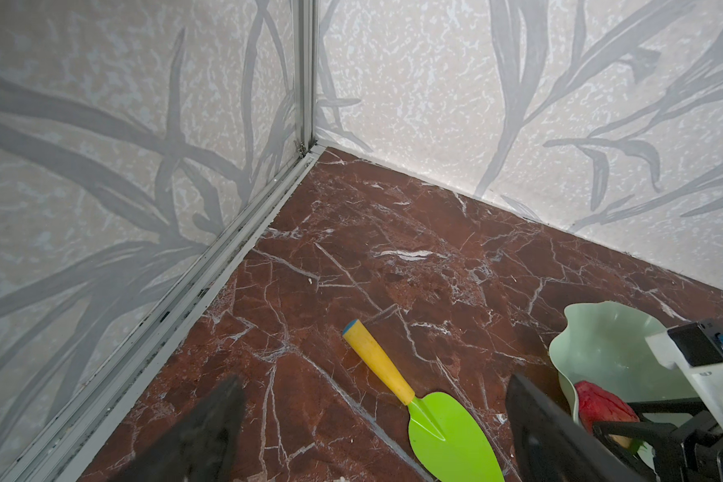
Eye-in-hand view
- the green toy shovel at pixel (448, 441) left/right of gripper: right
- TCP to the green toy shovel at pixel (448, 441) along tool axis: 11.0 cm
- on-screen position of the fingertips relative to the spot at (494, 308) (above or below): below
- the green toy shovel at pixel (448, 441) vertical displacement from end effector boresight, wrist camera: down by 23.2 cm
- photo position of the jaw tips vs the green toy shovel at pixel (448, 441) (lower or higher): higher
